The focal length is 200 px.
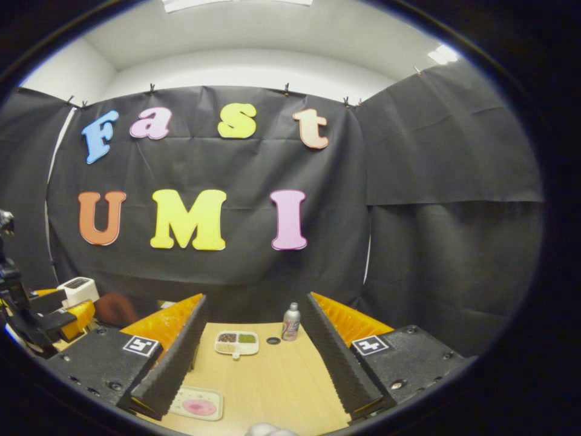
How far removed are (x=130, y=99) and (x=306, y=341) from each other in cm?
180.4

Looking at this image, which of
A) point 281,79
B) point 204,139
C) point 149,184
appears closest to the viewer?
point 149,184

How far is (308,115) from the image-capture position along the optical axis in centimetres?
107.0

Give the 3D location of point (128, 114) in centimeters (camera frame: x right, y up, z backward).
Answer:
(-91.3, 73.2, -68.7)

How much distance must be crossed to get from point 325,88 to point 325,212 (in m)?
1.151

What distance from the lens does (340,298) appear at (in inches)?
37.99

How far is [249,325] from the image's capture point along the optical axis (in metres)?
0.721

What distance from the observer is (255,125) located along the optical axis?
963 mm

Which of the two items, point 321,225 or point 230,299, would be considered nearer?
point 230,299

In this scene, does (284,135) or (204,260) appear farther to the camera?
(284,135)

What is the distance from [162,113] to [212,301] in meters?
1.176

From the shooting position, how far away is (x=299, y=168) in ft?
3.233

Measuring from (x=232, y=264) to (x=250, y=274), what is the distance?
0.096 metres

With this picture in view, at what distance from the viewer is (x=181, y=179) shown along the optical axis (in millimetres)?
793

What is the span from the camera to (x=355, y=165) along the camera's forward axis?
1.063m

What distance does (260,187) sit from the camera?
35.59 inches

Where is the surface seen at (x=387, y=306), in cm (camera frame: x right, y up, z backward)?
(50.6, -48.1, -78.4)

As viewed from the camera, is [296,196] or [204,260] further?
[296,196]

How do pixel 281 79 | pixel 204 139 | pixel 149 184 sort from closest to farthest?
pixel 149 184 < pixel 204 139 < pixel 281 79

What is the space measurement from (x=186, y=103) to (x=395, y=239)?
1.397 metres

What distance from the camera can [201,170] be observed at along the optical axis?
837 mm

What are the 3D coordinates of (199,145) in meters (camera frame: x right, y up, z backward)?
(-0.445, 0.430, -0.848)

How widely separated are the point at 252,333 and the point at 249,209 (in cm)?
62.0
